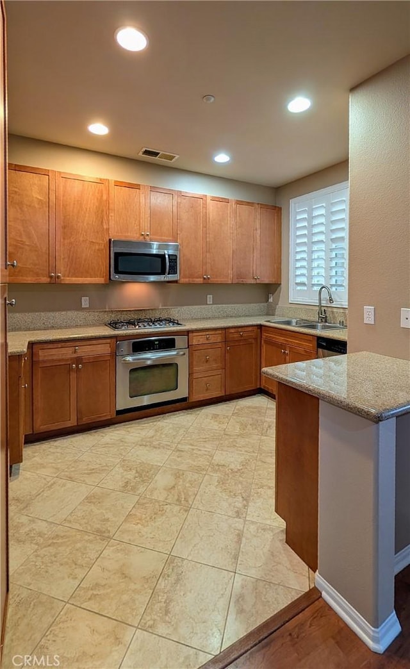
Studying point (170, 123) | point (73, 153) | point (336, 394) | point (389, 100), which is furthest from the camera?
point (73, 153)

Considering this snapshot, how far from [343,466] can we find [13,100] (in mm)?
3191

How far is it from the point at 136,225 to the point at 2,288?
2.53m

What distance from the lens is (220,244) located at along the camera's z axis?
166 inches

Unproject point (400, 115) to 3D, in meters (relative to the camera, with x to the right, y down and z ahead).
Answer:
(1.15, -1.29, 2.06)

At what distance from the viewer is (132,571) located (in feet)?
5.46

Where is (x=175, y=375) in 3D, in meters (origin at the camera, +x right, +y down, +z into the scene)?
(-0.32, 0.44, 3.71)

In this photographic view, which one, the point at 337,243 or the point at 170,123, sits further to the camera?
the point at 337,243

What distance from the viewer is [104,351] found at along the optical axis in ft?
10.8

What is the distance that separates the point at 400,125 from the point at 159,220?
241 cm

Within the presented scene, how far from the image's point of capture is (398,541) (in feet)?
5.33

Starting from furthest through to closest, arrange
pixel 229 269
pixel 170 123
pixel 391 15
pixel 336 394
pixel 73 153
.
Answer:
pixel 229 269 → pixel 73 153 → pixel 170 123 → pixel 391 15 → pixel 336 394

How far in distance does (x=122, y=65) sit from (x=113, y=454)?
8.94ft

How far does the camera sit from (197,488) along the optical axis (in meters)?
2.35

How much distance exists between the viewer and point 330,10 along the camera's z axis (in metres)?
1.71

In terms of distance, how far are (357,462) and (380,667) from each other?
2.25 feet

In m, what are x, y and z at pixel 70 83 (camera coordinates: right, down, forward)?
(-0.89, -1.67, 2.33)

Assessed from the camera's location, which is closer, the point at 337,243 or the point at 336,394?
the point at 336,394

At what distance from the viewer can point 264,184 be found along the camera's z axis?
4609 mm

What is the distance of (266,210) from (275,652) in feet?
14.2

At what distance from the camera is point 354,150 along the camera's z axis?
235cm

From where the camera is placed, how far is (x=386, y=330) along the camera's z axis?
2.22 m

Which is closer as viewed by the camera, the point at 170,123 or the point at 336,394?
the point at 336,394
